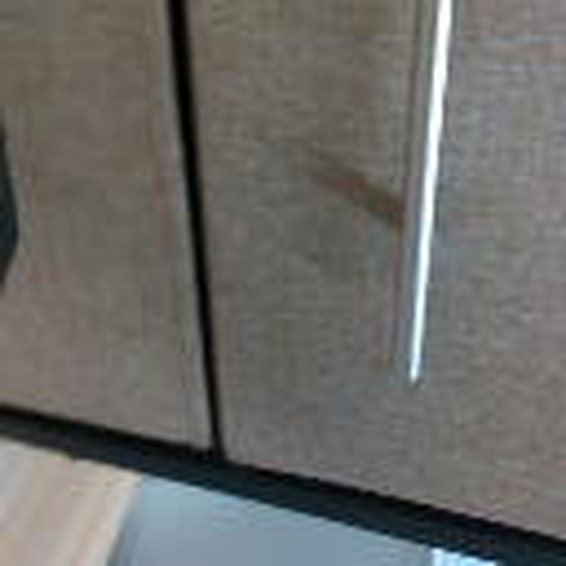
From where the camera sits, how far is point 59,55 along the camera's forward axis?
10.30 inches

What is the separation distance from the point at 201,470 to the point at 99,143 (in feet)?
0.535

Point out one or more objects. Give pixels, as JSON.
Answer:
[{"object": "handle", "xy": [417, 187]}]

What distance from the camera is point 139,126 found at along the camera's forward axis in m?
0.266

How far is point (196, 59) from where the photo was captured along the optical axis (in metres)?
0.244

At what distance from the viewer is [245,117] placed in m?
0.248

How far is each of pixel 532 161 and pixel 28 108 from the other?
0.775 ft

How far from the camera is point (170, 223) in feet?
0.929

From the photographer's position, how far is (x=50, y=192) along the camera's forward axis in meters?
0.292

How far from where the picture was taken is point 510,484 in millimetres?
290

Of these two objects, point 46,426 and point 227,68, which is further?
point 46,426

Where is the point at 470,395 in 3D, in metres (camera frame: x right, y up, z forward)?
(0.093, -0.043, 0.274)

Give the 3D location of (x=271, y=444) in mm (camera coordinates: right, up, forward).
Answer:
(-7, -72, 323)

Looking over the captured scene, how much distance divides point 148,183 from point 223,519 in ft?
1.932

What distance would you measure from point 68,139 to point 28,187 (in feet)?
0.118

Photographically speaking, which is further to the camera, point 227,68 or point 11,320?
point 11,320

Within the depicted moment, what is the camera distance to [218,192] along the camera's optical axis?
26.7 cm
